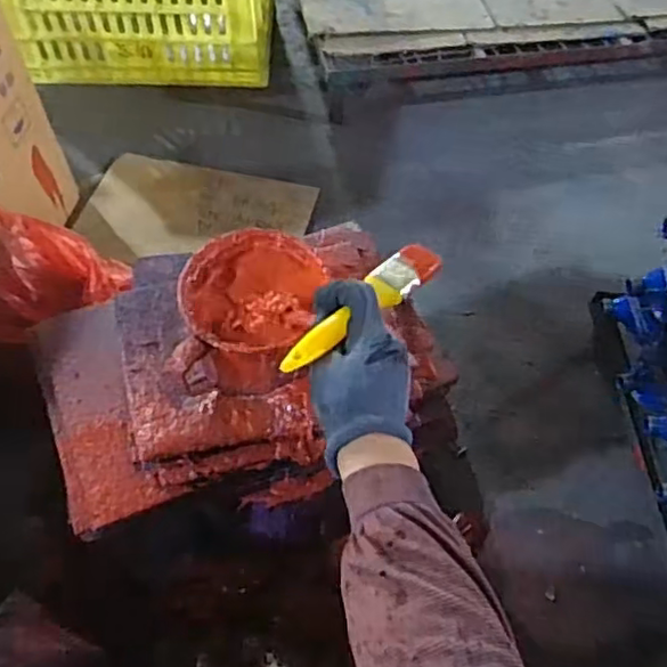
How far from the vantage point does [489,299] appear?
116.9 centimetres

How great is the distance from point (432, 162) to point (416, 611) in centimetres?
101.7

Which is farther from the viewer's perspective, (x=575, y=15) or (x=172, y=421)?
(x=575, y=15)

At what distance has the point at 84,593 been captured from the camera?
2.929 ft

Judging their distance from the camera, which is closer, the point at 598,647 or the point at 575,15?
the point at 598,647

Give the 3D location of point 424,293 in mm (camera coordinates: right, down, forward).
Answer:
(162, -73, 1226)

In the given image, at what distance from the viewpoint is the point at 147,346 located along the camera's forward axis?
73.4 cm

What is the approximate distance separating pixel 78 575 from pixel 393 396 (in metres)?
0.59

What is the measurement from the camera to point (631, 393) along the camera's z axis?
91.7cm

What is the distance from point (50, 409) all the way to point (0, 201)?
0.48 meters

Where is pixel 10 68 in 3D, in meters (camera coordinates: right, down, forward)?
(-0.467, -0.387, 1.027)

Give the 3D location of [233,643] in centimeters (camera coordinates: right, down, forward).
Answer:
(-11.8, 36.8, 86.1)

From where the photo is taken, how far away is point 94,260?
873 millimetres

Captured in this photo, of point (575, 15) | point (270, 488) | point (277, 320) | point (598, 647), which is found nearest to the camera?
point (277, 320)

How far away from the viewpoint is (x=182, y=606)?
2.908 ft

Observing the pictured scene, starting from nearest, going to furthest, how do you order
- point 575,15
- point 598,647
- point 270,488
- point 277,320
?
1. point 277,320
2. point 270,488
3. point 598,647
4. point 575,15

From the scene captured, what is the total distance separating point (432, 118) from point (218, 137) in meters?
0.44

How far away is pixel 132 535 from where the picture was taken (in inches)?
35.90

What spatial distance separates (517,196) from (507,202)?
0.058ft

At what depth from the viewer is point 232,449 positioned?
0.68 meters

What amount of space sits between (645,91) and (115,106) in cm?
106.2

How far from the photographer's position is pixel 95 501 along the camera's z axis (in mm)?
672
